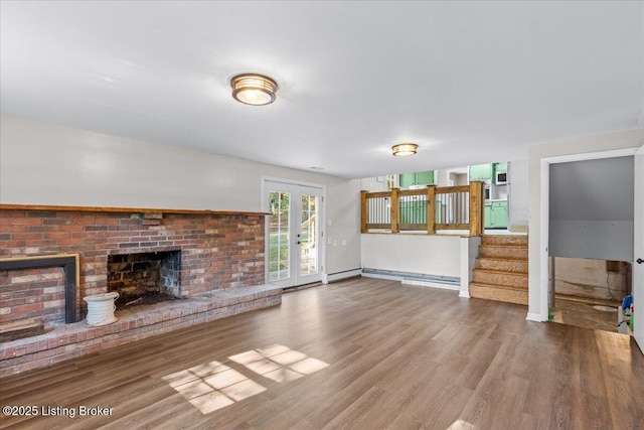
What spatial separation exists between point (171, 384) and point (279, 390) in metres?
0.88

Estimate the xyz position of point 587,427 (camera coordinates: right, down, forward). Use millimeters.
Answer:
(1713, 1372, 1983)

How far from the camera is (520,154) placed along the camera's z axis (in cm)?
464

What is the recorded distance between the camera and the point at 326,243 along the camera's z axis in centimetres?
670

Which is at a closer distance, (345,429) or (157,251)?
(345,429)

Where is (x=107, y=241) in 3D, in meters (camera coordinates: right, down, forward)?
(-2.48, 0.30, 3.55)

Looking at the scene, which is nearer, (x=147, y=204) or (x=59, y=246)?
(x=59, y=246)

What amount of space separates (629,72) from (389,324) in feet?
10.7

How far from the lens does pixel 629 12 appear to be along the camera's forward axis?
4.91 ft

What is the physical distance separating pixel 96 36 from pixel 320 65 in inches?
50.9

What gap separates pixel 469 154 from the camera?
468 centimetres

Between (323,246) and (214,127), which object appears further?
(323,246)

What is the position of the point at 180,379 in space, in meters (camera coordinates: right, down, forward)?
(-1.18, 1.37, 2.57)

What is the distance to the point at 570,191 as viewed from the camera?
4.28 metres

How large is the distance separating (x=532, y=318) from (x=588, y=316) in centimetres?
147

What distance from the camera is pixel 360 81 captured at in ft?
7.38

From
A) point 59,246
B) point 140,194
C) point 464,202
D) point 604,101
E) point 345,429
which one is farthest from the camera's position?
point 464,202

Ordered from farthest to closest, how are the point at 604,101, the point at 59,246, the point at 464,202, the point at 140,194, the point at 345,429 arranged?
the point at 464,202, the point at 140,194, the point at 59,246, the point at 604,101, the point at 345,429

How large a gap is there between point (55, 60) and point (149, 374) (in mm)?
2473

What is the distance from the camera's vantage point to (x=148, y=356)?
2988mm

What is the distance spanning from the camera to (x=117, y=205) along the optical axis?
3768mm

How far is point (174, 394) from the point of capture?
2.34 metres

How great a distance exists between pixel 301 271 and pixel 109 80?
463cm
